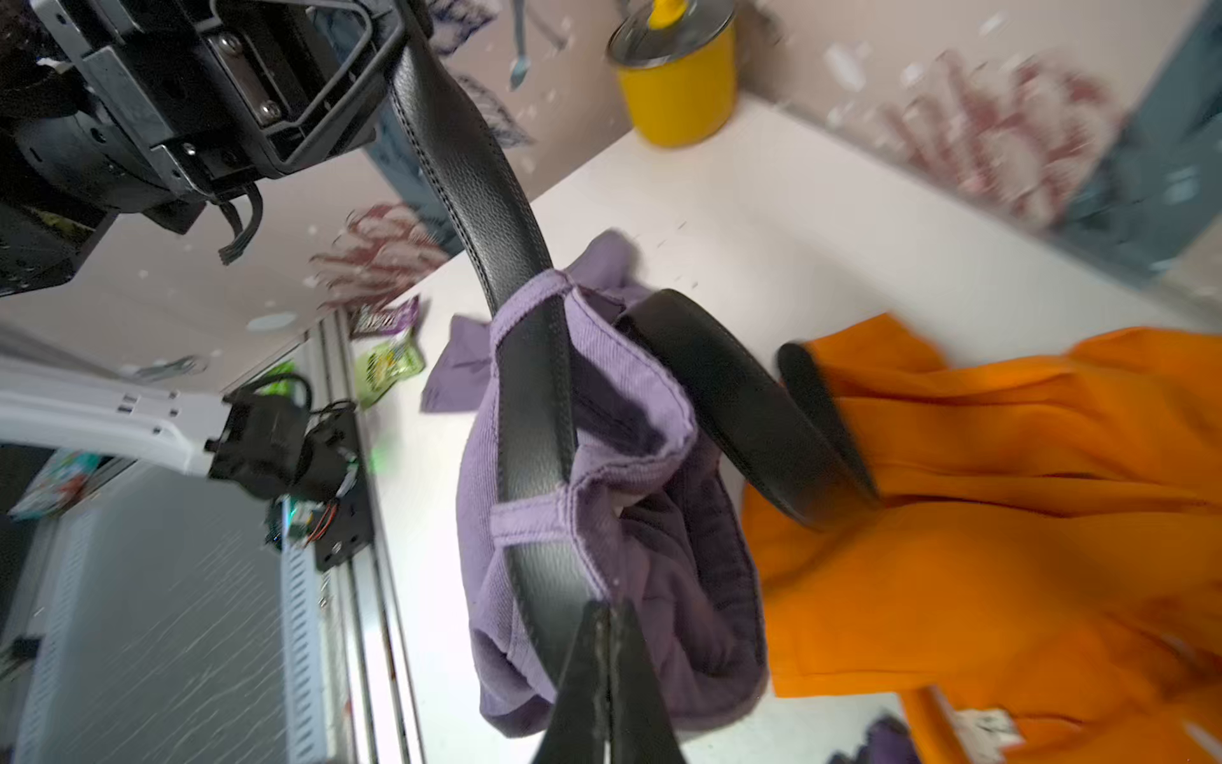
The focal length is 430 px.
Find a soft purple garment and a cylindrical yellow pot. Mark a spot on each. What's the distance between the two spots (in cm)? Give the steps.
Soft purple garment: pixel (456, 386), depth ≈ 54.6 cm
Cylindrical yellow pot: pixel (672, 46), depth ≈ 54.2 cm
Difference across the image ≈ 48.6 cm
Depth difference = 54.6 - 54.2 = 0.4 cm
Distance = √(difference across the image² + depth difference²) = √(48.6² + 0.4²) = 48.6 cm
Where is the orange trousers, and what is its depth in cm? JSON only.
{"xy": [1025, 587], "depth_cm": 24.3}
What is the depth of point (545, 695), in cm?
11.0
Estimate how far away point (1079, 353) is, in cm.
33.1
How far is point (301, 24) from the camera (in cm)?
17.0
